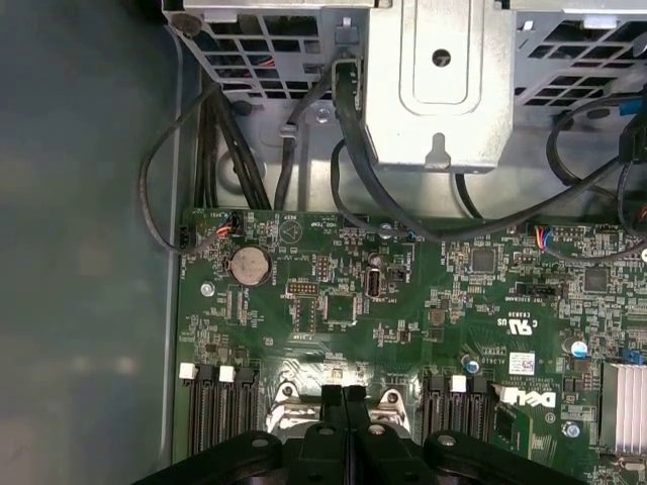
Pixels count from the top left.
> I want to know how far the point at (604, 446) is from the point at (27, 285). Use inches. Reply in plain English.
Measured point to point, the point at (604, 446) and the point at (27, 285) are 10 inches apart.
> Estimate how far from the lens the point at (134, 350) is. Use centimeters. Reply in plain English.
Seen from the camera, the point at (134, 350) lies at a depth of 18 centimeters.
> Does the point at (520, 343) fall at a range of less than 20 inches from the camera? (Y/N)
Y
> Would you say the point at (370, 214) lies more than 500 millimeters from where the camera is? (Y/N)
N
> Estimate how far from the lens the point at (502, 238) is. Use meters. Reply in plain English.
The camera sees the point at (502, 238) at a depth of 0.21 meters.
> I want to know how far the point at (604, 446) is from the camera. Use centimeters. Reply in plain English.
The point at (604, 446) lies at roughly 20 centimeters from the camera.
